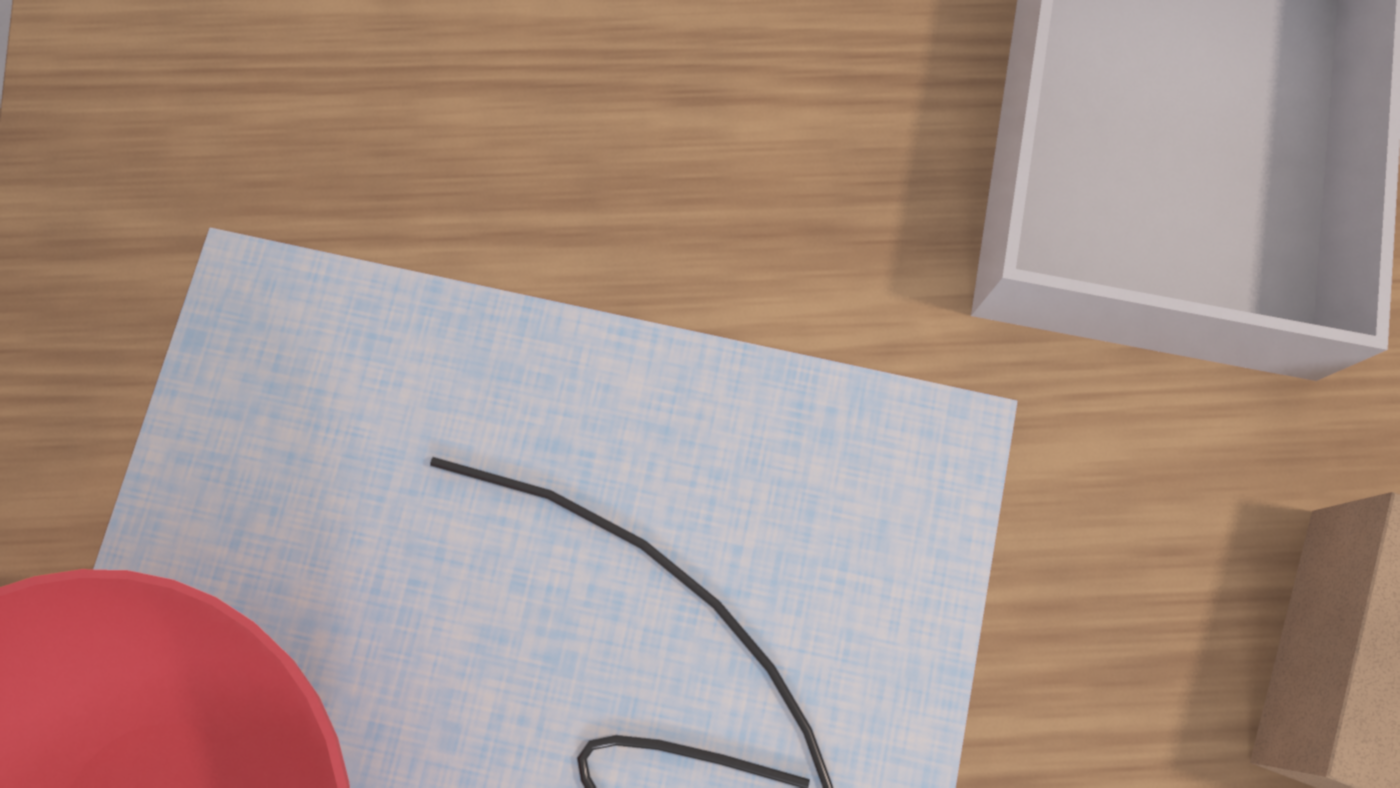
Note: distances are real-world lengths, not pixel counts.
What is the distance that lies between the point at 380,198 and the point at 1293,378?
406 millimetres

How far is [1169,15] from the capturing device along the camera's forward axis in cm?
52.2

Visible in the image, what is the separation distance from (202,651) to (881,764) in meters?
0.268

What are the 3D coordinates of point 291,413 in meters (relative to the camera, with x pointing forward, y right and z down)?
(0.478, -0.173, 0.008)

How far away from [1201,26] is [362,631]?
459mm

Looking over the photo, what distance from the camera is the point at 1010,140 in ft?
1.570

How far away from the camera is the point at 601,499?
470 mm

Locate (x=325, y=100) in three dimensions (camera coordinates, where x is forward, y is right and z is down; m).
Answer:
(0.512, -0.170, -0.133)

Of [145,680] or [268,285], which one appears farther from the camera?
[268,285]

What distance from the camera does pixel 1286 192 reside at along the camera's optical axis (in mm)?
502

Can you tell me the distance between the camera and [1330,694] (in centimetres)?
41.0

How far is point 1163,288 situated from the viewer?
491mm

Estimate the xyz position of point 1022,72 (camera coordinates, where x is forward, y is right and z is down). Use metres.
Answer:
(0.481, 0.138, -0.137)

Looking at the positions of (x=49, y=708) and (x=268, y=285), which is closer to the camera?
(x=49, y=708)

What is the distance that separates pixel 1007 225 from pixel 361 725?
1.070 ft

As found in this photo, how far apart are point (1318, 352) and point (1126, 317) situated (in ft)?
0.253

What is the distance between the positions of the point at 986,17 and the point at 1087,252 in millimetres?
122

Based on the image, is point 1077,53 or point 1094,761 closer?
point 1094,761

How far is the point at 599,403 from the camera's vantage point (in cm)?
48.0

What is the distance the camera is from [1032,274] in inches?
17.40

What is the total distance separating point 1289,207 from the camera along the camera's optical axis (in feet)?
1.642
